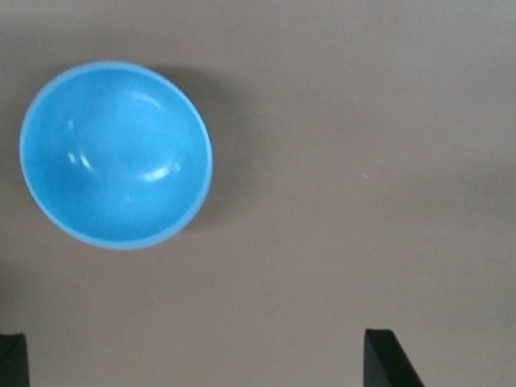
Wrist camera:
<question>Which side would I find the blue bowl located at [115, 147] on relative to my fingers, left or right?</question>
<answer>Left!</answer>
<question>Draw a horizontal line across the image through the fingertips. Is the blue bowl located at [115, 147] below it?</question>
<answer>No.</answer>
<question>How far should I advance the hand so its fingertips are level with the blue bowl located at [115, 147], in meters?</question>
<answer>I'd say 0.286 m.</answer>
